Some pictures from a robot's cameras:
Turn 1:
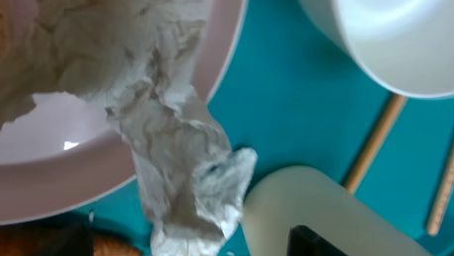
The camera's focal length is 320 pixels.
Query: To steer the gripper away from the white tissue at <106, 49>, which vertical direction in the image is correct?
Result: Down
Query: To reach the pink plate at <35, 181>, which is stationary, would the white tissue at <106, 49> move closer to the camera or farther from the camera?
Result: Farther
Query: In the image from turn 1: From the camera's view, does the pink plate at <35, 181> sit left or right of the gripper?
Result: Left
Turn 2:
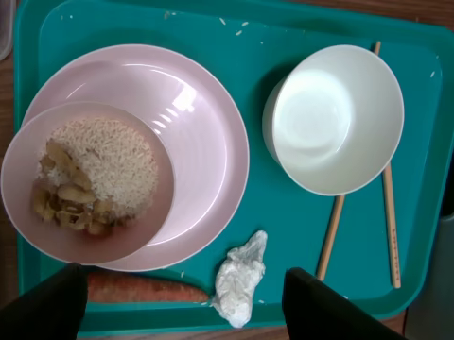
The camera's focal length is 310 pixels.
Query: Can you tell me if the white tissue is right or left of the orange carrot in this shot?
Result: Right
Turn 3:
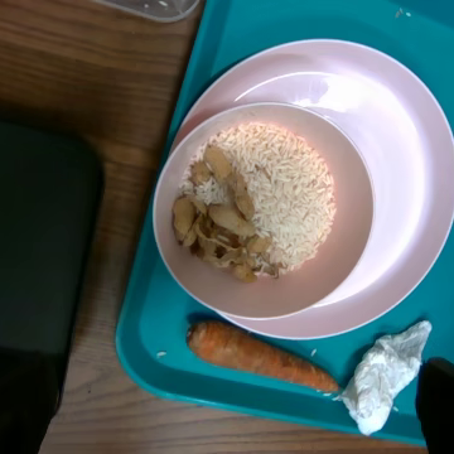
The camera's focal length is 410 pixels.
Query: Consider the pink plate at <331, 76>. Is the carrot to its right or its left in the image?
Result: Left
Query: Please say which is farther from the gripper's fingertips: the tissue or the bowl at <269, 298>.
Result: The tissue
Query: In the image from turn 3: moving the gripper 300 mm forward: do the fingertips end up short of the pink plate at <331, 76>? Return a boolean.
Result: False
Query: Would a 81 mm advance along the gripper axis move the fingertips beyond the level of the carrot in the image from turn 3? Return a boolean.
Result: False
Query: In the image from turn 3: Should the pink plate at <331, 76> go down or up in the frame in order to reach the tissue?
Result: Down
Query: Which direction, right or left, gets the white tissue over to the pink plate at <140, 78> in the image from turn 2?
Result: Left
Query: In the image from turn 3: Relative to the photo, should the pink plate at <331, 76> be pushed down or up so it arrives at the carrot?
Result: Down
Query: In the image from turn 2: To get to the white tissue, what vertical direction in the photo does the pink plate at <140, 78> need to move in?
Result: Down
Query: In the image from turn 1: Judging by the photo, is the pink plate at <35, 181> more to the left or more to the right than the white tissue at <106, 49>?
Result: Left
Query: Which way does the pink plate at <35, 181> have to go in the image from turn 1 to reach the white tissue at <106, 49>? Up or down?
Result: Up
